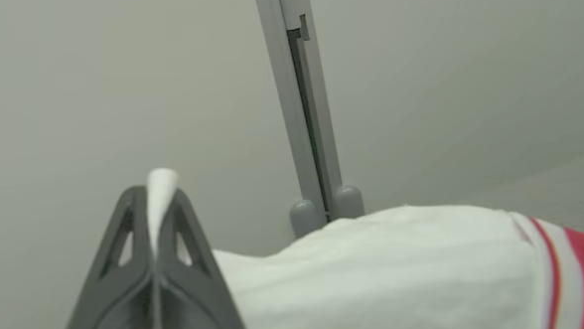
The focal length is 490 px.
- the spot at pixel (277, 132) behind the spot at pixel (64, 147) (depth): 4.2 in.
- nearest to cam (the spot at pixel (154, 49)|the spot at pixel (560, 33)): The spot at pixel (154, 49).
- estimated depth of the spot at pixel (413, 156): 31.6 in.
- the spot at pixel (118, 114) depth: 24.5 in.
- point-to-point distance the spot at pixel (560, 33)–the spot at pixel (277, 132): 16.9 in.
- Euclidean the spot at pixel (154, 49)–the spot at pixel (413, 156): 16.7 in.
